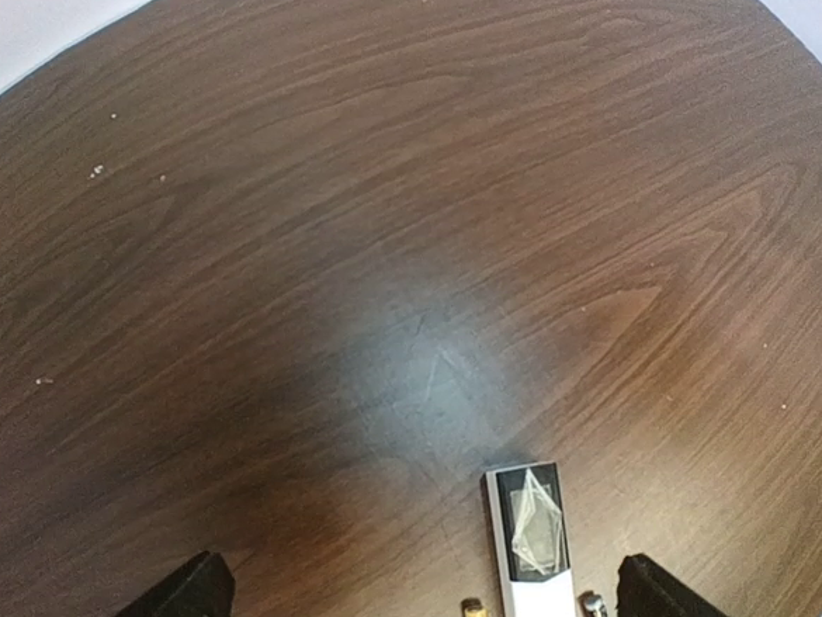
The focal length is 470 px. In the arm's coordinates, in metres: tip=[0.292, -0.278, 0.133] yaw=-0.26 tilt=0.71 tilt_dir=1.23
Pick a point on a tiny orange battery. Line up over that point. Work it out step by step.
Tiny orange battery: at (477, 614)
Going straight down, the gripper lands at: (404, 527)
Gap right in the image ≈ 0.034 m
Gap up in the image ≈ -0.043 m
Image right, in the arm's axes = (cos(yaw), sin(yaw)) = (cos(-0.26), sin(-0.26)) = (0.966, -0.257)
Image up, in the arm's axes = (-sin(yaw), cos(yaw)) = (0.257, 0.966)
Move = gap right · image right + gap up · image up = 0.034 · (0.966, -0.257) + (-0.043) · (0.257, 0.966) = (0.022, -0.050) m
Goal = tip + move = (0.292, -0.278) + (0.022, -0.050) = (0.314, -0.328) m
Distance to move = √(0.022² + (-0.050)²) = 0.055 m
Lined up before the move (within 0.02 m)? 0.055 ≥ 0.02, so no
